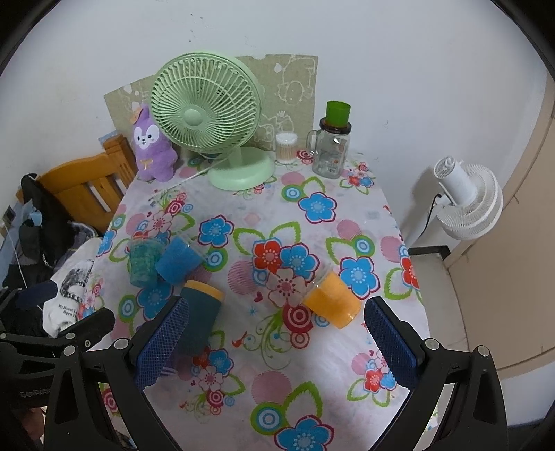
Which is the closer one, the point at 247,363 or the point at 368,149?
the point at 247,363

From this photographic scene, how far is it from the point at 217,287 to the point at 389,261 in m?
0.32

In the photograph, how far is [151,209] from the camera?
1.529 ft

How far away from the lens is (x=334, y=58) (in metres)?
0.37

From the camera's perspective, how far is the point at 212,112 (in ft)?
0.95

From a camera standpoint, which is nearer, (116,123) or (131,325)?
(131,325)

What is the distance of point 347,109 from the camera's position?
37.0 centimetres

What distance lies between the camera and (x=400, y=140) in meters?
0.55

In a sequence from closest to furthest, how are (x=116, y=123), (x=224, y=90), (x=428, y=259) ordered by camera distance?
(x=224, y=90) → (x=116, y=123) → (x=428, y=259)

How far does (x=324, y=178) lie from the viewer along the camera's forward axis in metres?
0.51

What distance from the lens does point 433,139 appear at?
1.713 feet

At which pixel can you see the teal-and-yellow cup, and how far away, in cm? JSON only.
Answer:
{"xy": [199, 316], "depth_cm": 27.5}

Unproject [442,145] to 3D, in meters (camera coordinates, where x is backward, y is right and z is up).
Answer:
(-0.534, 0.591, 0.326)

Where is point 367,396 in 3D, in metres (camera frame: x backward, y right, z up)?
(-0.235, 0.138, -0.242)

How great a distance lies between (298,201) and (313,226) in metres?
0.07

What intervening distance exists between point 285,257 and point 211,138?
0.835 ft

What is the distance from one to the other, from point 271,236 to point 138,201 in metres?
0.39

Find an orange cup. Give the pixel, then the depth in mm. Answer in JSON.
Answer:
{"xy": [333, 300], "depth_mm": 274}

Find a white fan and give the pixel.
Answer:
(467, 201)

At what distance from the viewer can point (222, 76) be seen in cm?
24.4
